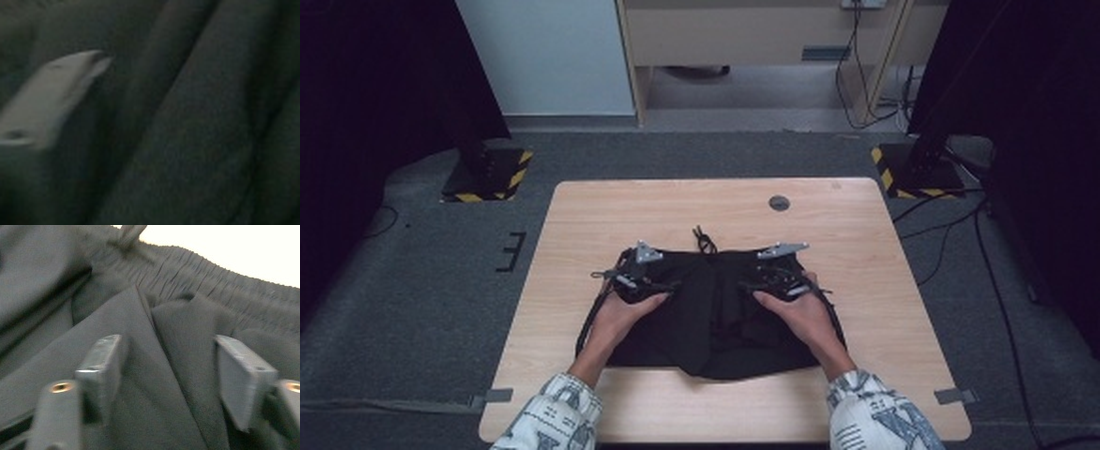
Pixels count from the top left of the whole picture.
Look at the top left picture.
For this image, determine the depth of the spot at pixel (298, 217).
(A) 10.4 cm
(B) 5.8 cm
A
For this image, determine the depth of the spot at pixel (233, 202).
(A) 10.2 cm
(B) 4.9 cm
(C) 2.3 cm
A
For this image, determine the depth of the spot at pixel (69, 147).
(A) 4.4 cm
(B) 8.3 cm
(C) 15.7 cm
B
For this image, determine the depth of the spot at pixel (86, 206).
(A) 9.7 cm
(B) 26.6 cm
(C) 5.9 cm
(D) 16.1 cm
A
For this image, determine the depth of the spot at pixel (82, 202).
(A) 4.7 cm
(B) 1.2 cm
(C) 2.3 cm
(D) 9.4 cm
D
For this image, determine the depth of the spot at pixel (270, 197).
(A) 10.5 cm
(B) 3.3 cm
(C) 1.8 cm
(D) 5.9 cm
A
